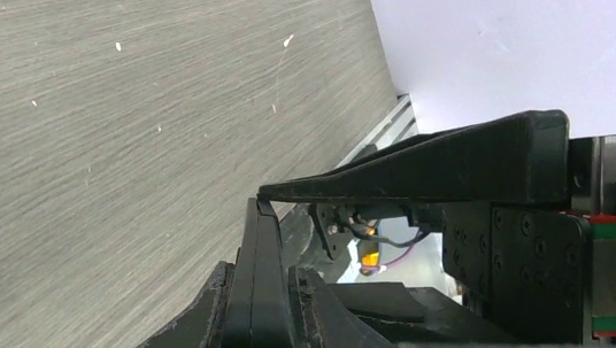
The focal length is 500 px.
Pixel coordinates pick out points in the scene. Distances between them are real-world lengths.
range pixel column 362, row 298 to pixel column 363, row 5: 63.3 cm.
pixel column 362, row 298 depth estimate: 18.8 cm.
Distance (pixel column 445, row 223, pixel column 294, row 324): 13.7 cm.
